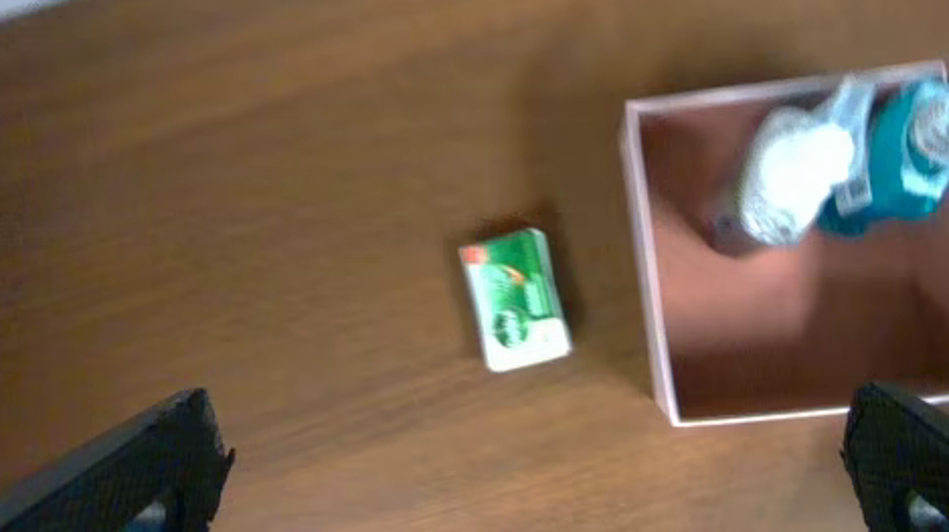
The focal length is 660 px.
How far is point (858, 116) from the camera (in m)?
0.316
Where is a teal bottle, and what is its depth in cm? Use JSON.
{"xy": [937, 126], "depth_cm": 30.9}
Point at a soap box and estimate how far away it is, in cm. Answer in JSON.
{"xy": [506, 261], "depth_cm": 45.6}
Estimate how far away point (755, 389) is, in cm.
45.3
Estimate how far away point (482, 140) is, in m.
0.503
